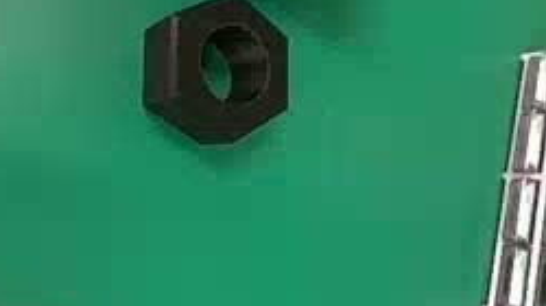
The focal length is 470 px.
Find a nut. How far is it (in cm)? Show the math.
Location: (221, 22)
Edge pixels: (145, 67), (287, 67)
Apparent size = 287 − 145 = 142 px
True size ≈ 9.2 cm
Depth = focal length × true size / apparent size = 470 × 9.2 / 142 = 30.5 cm
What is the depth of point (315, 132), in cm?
40.0
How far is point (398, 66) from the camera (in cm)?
46.8
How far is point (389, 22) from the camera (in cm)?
46.3
